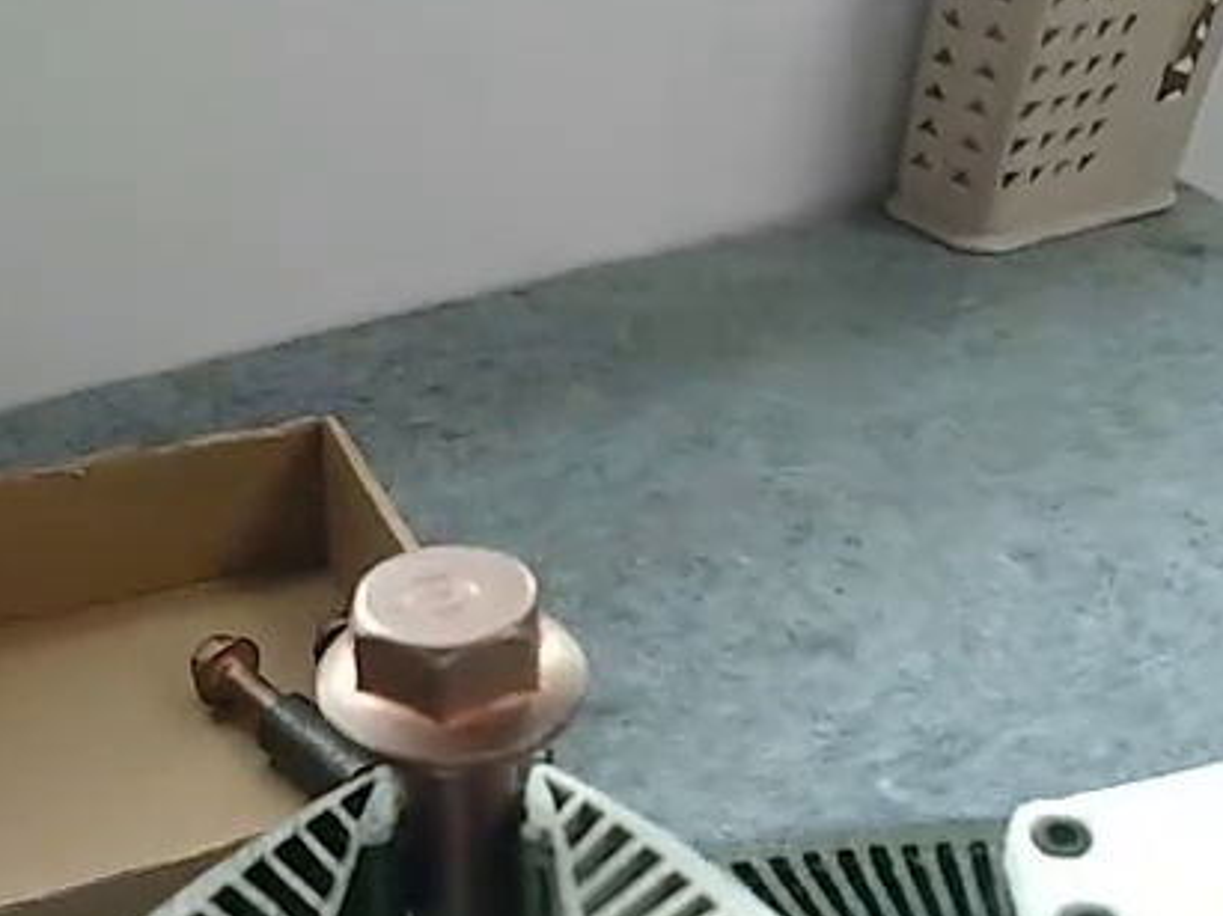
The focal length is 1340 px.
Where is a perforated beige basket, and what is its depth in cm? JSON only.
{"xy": [1066, 52], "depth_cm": 53.0}
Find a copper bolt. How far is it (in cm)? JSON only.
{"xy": [465, 640], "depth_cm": 9.7}
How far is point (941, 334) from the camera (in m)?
0.560
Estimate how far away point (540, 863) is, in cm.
11.3
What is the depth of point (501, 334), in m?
0.550
